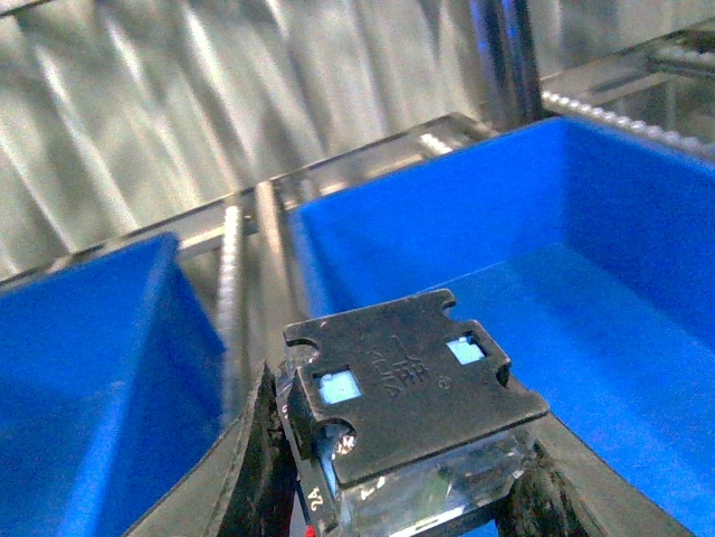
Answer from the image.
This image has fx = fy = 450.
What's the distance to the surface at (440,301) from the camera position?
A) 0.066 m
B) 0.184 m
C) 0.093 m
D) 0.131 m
C
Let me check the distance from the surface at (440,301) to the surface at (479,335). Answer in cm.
1.2 cm.
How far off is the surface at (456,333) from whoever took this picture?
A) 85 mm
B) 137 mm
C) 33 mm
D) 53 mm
A
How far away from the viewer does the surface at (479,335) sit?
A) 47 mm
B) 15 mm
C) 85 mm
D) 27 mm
C
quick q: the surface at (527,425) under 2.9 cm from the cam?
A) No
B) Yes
A
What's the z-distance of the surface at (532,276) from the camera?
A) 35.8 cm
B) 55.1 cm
B
